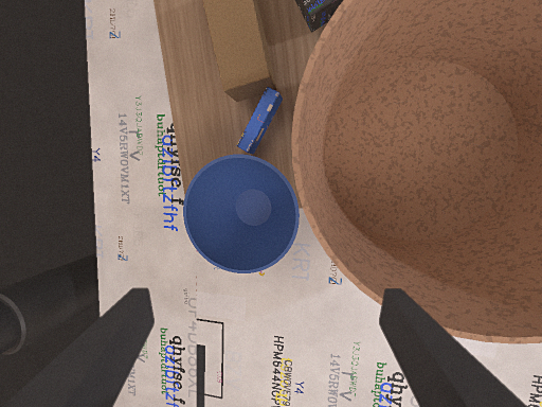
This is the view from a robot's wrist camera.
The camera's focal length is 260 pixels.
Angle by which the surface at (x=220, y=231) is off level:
56°
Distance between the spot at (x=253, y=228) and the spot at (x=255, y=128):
105 millimetres
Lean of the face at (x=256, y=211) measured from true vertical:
90°
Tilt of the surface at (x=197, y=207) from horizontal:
66°
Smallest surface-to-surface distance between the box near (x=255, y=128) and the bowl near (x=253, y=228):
15 millimetres
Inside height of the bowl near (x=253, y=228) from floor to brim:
52 millimetres
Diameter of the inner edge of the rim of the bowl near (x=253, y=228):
102 millimetres
